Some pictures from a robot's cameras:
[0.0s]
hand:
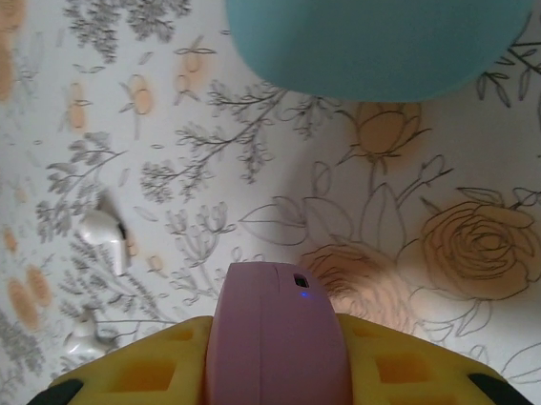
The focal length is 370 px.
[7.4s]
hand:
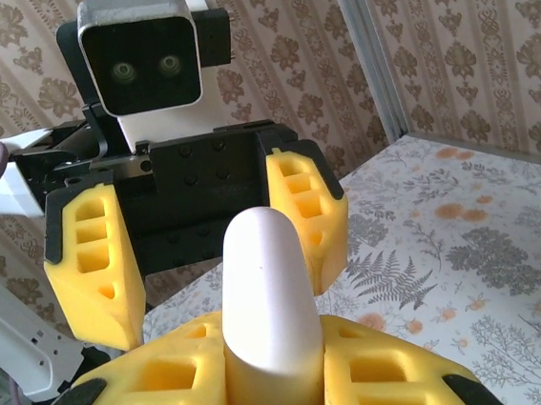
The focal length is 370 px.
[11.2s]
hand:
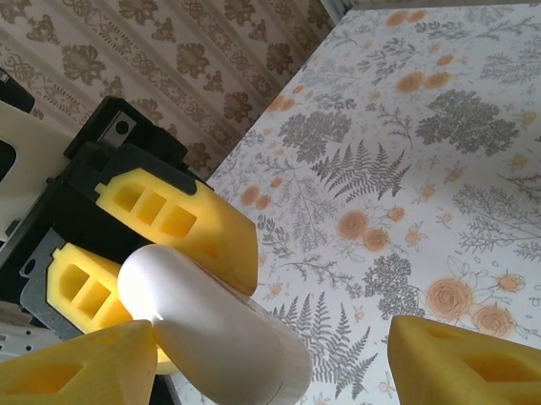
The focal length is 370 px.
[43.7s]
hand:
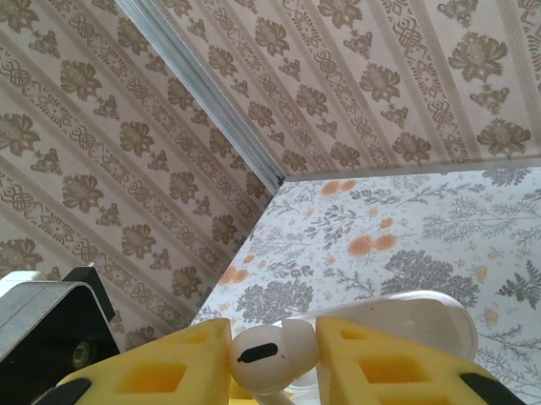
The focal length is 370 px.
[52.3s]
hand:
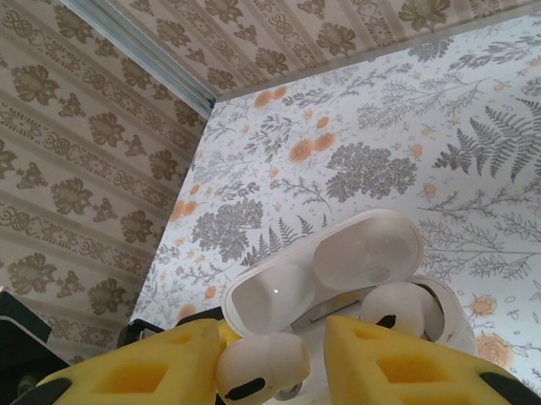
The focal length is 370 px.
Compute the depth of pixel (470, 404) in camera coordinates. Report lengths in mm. around 58 millimetres
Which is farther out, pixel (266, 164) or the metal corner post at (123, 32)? the metal corner post at (123, 32)
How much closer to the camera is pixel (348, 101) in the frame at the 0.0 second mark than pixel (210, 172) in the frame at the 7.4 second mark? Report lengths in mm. 85 millimetres
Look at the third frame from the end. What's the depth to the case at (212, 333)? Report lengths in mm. around 88 millimetres
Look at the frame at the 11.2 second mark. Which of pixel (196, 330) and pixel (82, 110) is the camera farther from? pixel (82, 110)
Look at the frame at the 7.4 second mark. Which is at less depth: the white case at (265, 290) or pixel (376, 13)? the white case at (265, 290)
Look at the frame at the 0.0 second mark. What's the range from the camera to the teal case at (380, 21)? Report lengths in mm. around 65 millimetres
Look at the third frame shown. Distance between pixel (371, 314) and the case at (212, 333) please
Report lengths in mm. around 344 millimetres
